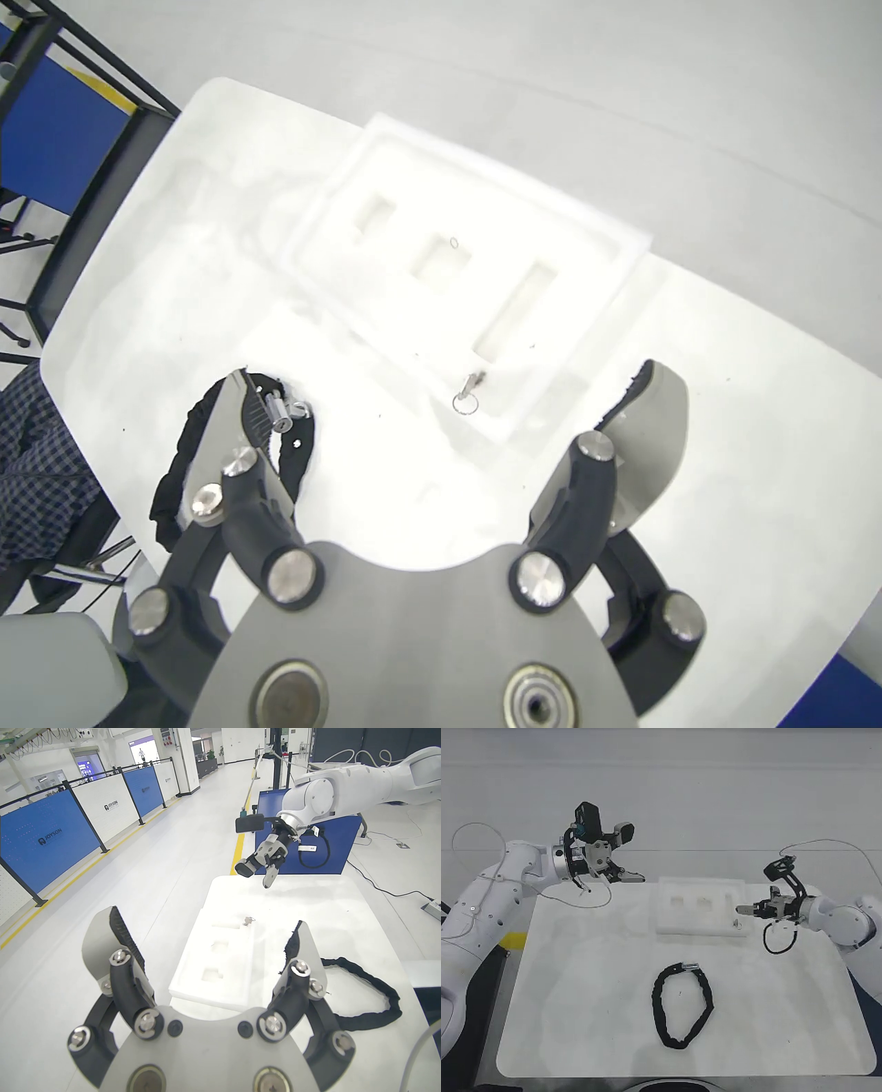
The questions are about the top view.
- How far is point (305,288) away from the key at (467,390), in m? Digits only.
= 0.199
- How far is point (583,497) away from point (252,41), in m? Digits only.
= 2.253
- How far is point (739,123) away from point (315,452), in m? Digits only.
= 1.299
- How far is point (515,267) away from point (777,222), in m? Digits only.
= 0.949
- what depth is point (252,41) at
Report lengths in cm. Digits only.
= 147.2
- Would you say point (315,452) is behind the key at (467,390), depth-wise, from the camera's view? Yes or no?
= Yes.
